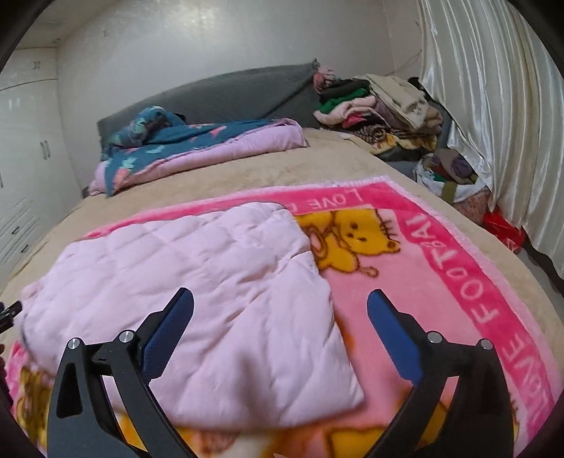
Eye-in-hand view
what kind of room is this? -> a bedroom
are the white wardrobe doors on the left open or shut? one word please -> shut
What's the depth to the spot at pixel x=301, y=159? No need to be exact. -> The spot at pixel x=301, y=159 sits about 865 mm away.
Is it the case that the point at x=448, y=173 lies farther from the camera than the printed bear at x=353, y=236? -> yep
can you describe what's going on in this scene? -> a bed with a grey headboard has a pink blanket with yellow cartoon characters laid across it, and a crumpled pale pink cloth is spread on top. more bedding sits near the headboard, and a big pile of clothes is heaped at the far right corner by a pale curtain. dark gripper fingers reach in from the bottom, and there's a white wardrobe on the left.
